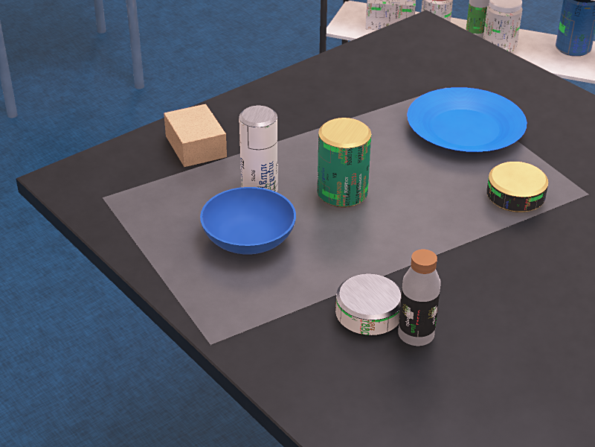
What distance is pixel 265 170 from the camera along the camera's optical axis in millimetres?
1498

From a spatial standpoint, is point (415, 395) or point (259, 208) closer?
point (415, 395)

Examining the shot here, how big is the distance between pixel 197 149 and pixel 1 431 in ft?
2.814

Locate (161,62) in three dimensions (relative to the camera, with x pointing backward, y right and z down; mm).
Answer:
(-3261, -419, -494)

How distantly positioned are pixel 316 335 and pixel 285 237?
0.532 feet

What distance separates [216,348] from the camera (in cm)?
129.9

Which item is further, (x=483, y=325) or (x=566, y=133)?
(x=566, y=133)

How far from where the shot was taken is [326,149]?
146.8 cm

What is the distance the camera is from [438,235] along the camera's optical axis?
4.835 feet

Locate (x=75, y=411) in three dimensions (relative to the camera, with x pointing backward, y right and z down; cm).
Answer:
(-214.9, -45.1, 38.2)

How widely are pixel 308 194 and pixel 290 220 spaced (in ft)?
0.335

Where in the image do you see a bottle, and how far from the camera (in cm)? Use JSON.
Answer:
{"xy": [419, 299], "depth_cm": 125.8}

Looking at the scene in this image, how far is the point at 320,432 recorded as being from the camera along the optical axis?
1.195m

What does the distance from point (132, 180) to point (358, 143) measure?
353 mm

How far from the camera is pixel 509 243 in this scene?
1463 mm

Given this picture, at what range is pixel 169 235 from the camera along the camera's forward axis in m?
1.471

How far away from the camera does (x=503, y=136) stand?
1654mm

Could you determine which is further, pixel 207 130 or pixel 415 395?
pixel 207 130
